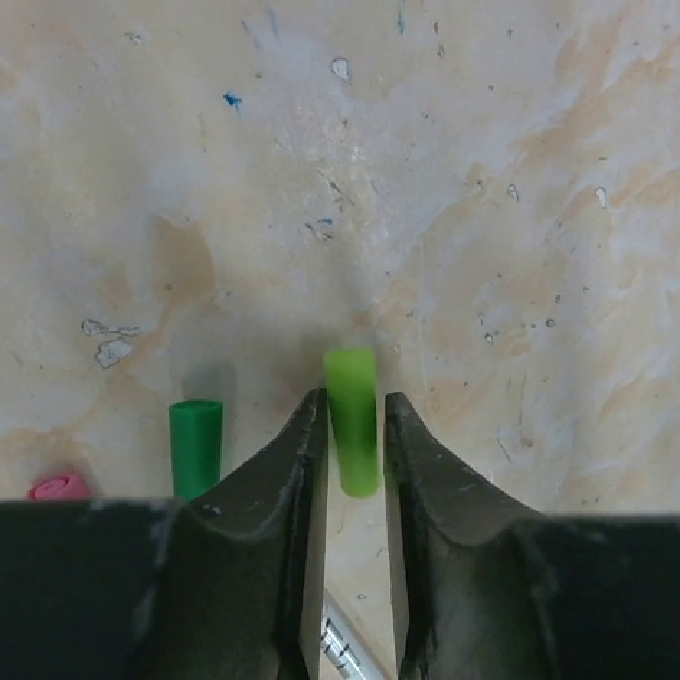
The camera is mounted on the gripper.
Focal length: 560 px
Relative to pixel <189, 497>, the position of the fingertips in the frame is higher.
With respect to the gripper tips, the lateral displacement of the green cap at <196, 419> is 38 mm left.
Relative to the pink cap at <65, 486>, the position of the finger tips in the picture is higher.
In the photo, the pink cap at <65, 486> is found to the left of the gripper.
